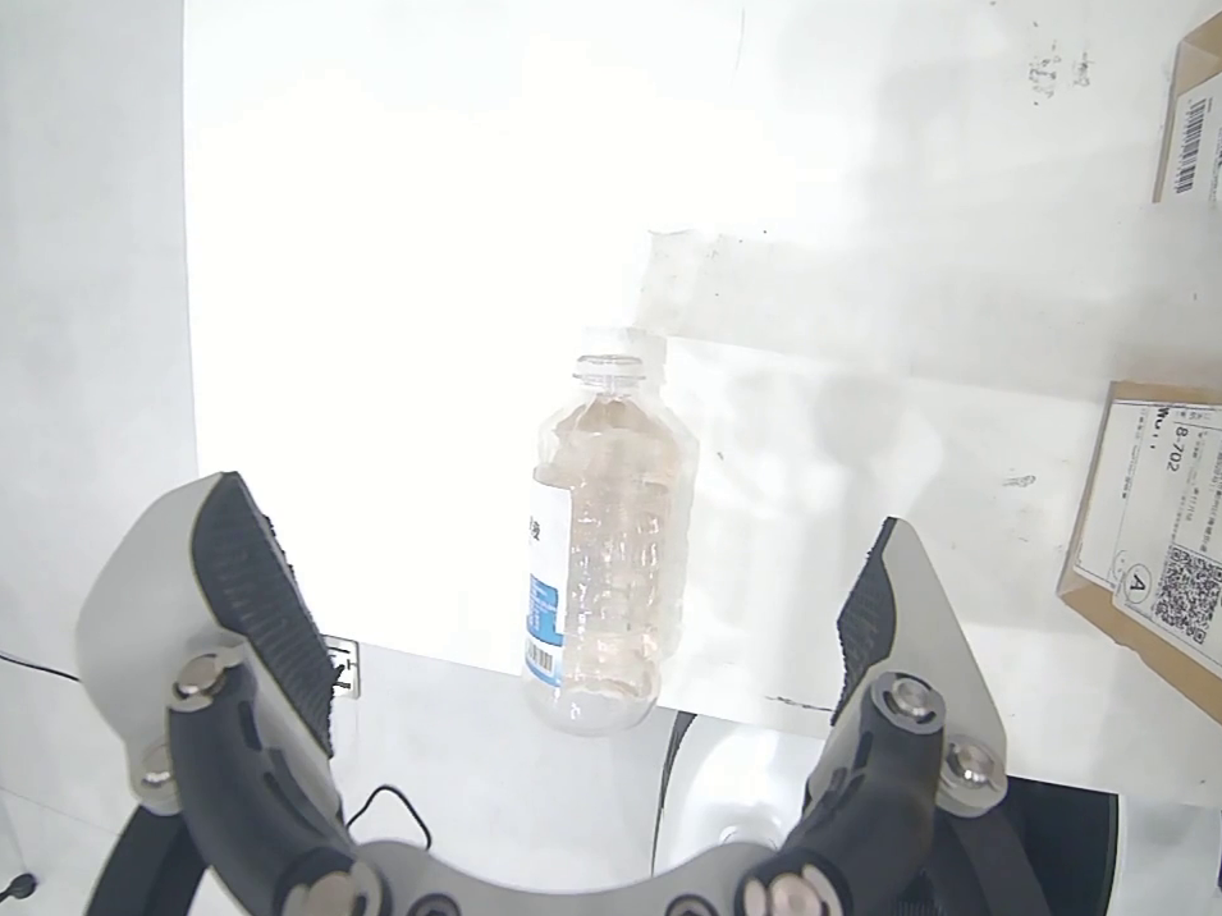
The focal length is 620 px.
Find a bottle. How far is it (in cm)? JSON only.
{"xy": [611, 458], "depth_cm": 22.6}
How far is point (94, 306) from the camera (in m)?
1.032
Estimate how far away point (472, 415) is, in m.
0.313
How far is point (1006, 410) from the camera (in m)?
0.259
